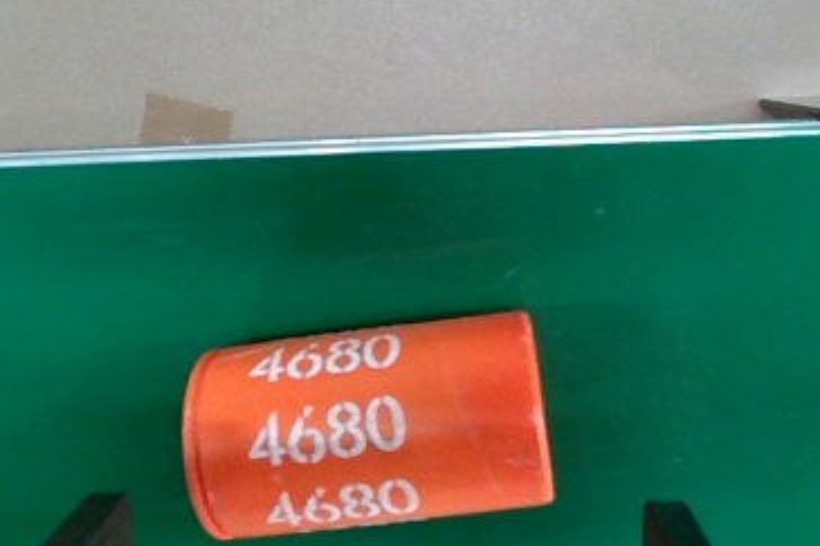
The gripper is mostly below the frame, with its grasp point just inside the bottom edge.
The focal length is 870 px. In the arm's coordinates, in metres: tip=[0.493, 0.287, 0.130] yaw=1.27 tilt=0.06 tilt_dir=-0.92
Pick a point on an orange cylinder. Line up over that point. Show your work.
Orange cylinder: at (371, 423)
Spot straight below the gripper: (409, 453)
Gap right in the picture ≈ -0.008 m
Gap up in the picture ≈ 0.007 m
Picture right, in the arm's axes = (cos(yaw), sin(yaw)) = (cos(1.27), sin(1.27)) = (0.296, 0.955)
Picture up, in the arm's axes = (-sin(yaw), cos(yaw)) = (-0.955, 0.296)
Move = gap right * picture right + gap up * picture up = -0.008 * (0.296, 0.955) + 0.007 * (-0.955, 0.296) = (-0.009, -0.006) m
Target = tip + move = (0.493, 0.287) + (-0.009, -0.006) = (0.484, 0.281) m
Distance to move = sqrt((-0.009)^2 + (-0.006)^2) = 0.011 m
Lined up already (within 0.02 m)? 0.011 < 0.02, so yes
